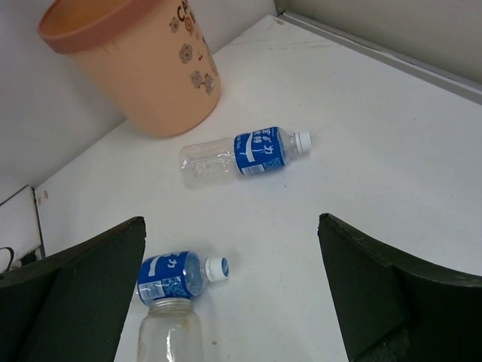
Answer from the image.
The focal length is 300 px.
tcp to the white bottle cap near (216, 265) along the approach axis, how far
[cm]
8.0
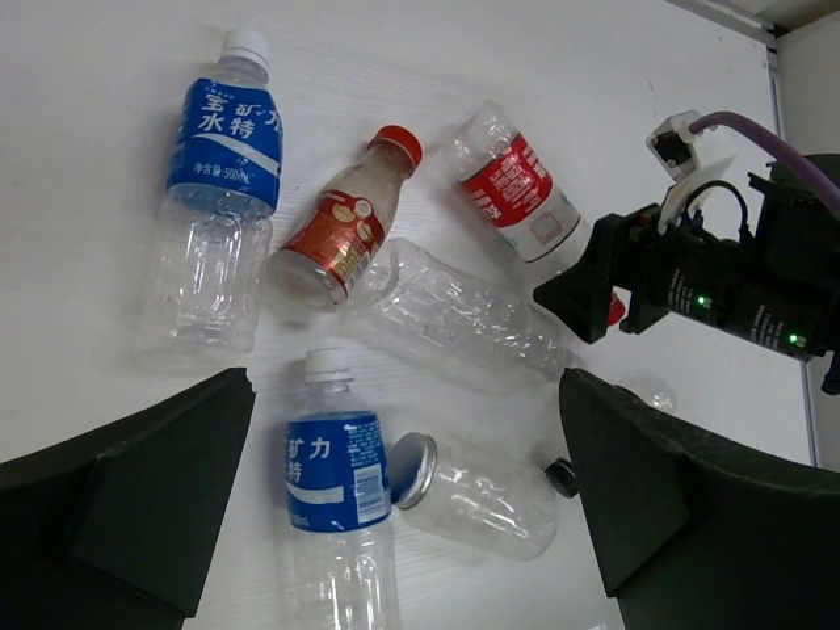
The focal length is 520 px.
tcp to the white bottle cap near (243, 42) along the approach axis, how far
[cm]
26.6
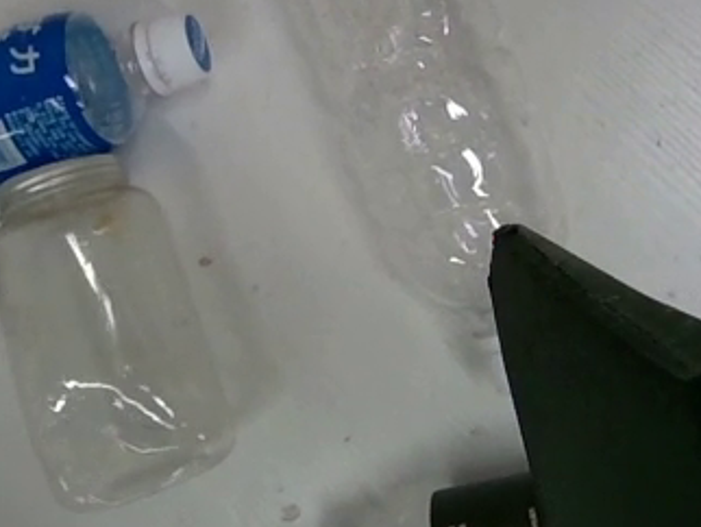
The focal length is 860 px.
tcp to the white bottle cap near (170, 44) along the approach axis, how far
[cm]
16.1
